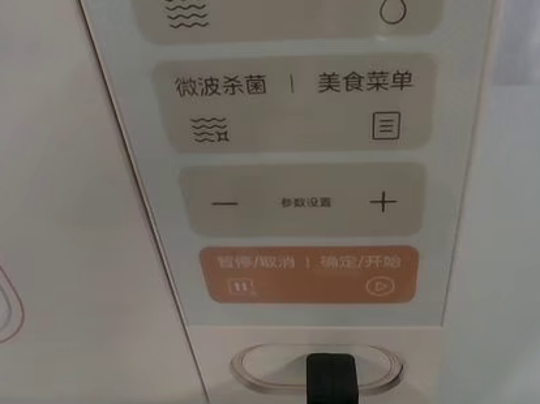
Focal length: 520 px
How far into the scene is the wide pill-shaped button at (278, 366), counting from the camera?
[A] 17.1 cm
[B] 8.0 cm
A
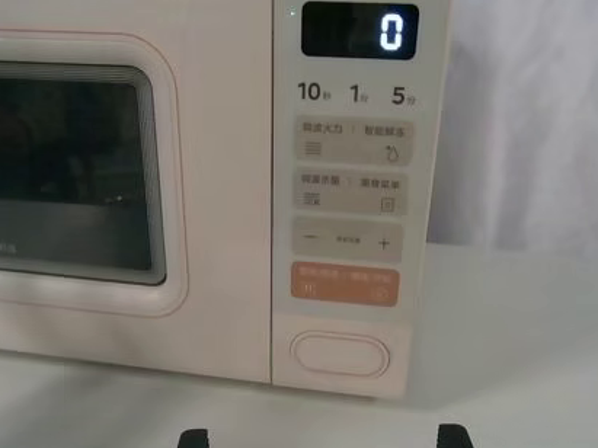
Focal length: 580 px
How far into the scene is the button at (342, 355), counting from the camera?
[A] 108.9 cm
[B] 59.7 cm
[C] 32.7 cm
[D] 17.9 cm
C
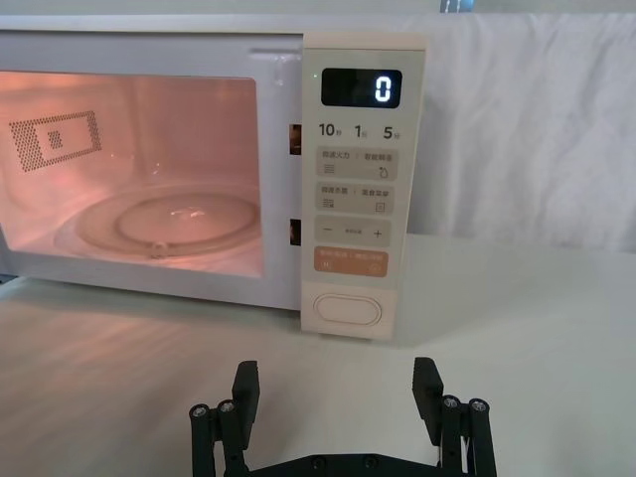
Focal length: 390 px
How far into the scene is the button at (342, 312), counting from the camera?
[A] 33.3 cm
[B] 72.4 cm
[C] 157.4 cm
A
